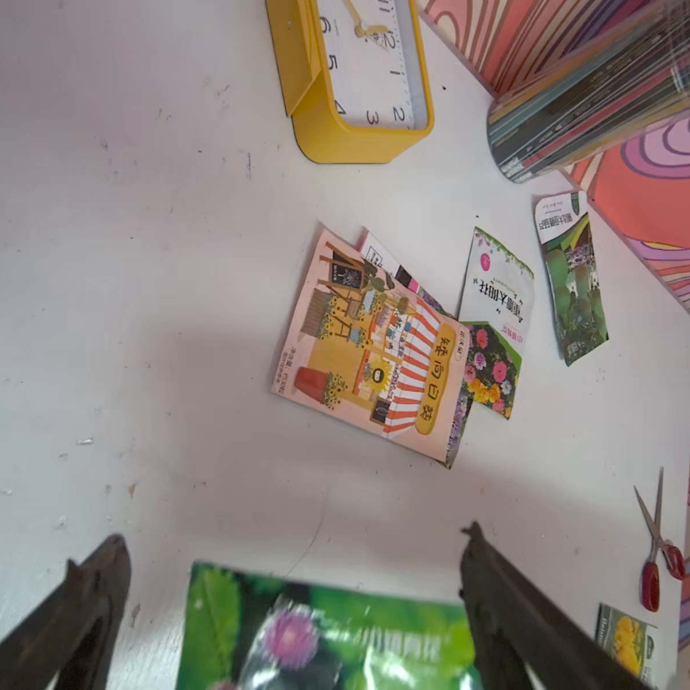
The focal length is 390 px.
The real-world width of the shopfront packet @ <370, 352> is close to 113mm.
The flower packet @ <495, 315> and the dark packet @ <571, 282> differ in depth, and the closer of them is the flower packet.
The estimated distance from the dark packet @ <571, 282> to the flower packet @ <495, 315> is 144mm.
